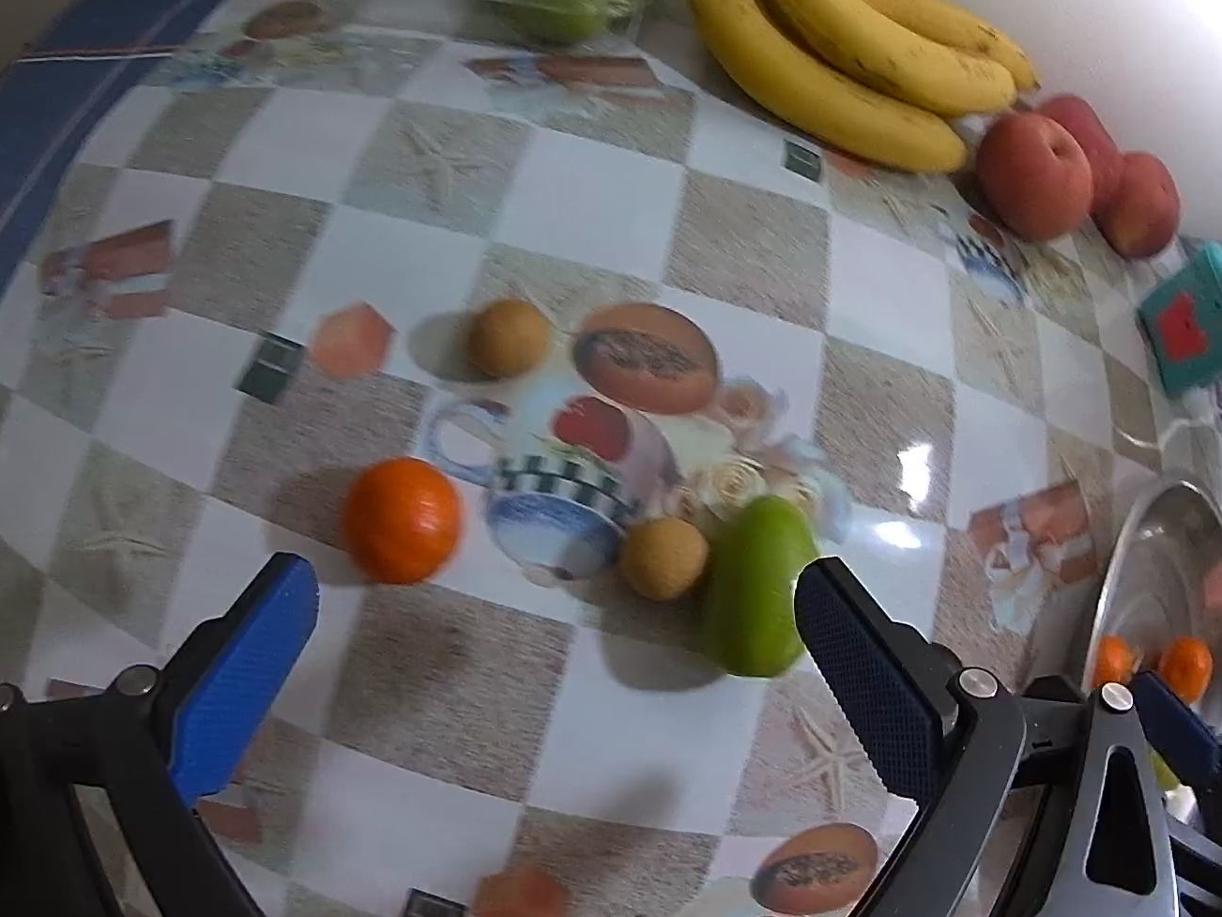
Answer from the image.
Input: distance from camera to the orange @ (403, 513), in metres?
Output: 0.146
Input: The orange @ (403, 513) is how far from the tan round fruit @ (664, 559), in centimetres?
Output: 7.3
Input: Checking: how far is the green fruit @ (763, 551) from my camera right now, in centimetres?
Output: 14.7
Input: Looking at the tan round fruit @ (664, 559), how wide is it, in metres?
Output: 0.025
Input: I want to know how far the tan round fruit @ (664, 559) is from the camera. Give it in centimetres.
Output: 15.6
